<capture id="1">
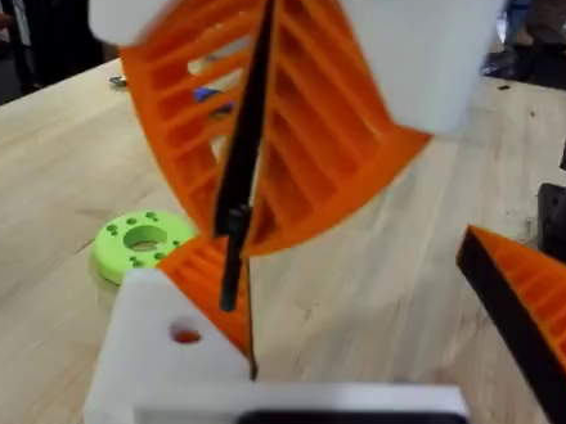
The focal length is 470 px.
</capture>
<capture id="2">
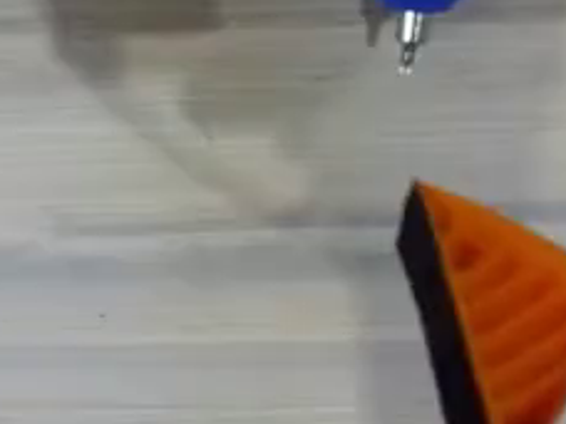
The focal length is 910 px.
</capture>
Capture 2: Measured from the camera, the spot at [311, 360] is 16.7 inches away.
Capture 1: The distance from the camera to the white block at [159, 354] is 4.4 inches.
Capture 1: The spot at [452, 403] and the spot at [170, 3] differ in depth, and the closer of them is the spot at [452, 403].
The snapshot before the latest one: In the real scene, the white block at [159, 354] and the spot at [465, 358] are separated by 12.1 inches, point to point.
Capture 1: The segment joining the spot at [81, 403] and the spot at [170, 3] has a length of 10.6 inches.
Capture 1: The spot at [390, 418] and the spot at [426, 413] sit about 0.3 inches from each other.
